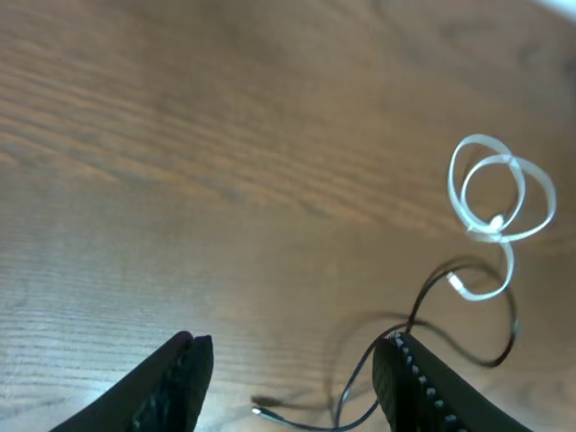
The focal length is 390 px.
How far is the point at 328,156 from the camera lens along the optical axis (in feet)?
1.33

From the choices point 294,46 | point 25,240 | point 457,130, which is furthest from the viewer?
point 457,130

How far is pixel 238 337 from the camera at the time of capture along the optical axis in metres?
0.37

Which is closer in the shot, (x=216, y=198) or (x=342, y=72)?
(x=216, y=198)

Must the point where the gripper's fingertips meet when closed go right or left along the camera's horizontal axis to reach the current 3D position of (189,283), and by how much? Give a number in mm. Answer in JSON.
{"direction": "left", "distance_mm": 90}

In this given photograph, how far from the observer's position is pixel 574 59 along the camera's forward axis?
559mm

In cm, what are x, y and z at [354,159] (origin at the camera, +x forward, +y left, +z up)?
(41.9, -7.2, 6.1)

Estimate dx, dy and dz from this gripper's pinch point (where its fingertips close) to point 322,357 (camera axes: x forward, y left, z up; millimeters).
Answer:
(312, -35, -114)

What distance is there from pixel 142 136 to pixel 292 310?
21.6 centimetres

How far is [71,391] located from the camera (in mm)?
320

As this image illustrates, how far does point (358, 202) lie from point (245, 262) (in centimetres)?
13.9

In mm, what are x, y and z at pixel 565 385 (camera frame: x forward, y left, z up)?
(562, -410, -251)

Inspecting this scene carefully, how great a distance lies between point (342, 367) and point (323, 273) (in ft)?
0.35

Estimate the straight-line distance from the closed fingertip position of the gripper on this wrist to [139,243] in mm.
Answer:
275

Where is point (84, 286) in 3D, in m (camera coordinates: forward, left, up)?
(0.323, 0.168, -0.058)

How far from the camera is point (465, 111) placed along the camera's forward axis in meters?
0.48

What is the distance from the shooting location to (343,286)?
0.42 metres

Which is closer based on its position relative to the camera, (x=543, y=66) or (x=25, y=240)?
(x=25, y=240)

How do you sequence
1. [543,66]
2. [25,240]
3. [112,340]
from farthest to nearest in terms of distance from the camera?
1. [543,66]
2. [112,340]
3. [25,240]

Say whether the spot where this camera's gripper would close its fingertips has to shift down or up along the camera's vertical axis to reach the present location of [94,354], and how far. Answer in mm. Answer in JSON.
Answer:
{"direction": "down", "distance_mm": 82}

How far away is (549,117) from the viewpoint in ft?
1.77

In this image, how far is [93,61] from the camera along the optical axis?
1.058ft

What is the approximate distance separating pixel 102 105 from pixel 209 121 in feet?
0.29

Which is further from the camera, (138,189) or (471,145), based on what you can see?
(471,145)

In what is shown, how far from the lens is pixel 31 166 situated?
0.31 m

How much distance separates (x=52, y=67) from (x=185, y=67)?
0.10 meters

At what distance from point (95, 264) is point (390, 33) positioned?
15.16 inches
